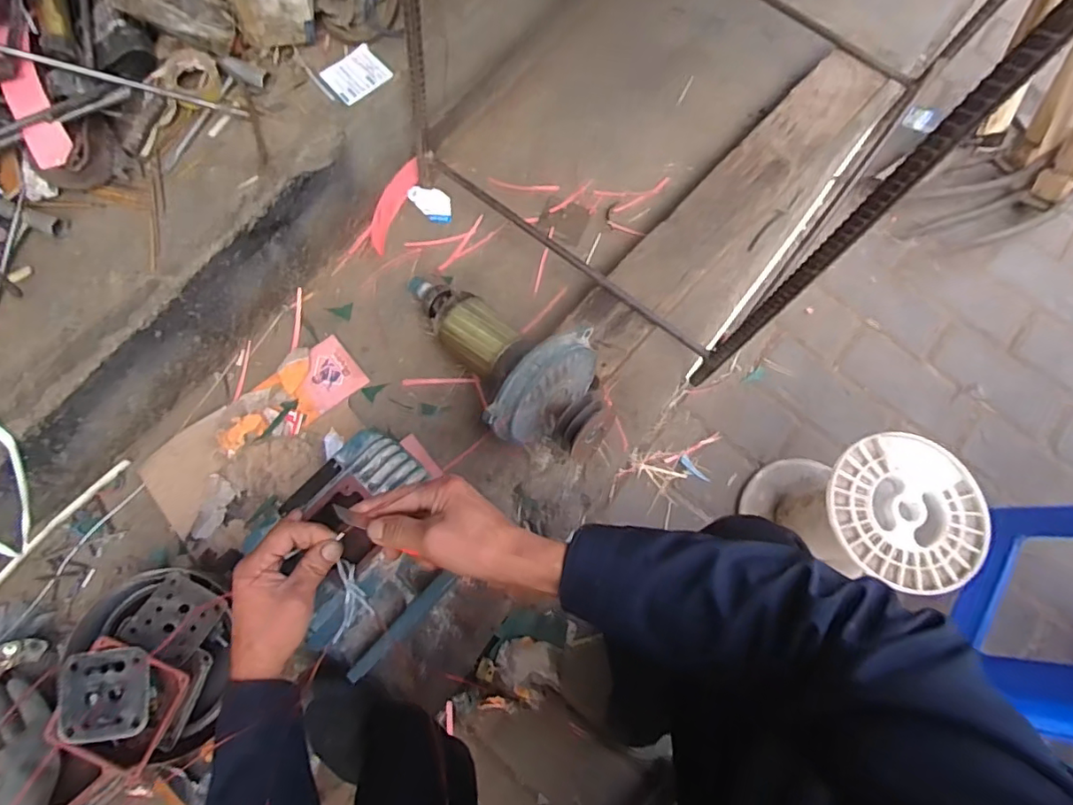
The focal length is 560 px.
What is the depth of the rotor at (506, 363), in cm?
71.7
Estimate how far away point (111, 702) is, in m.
0.572
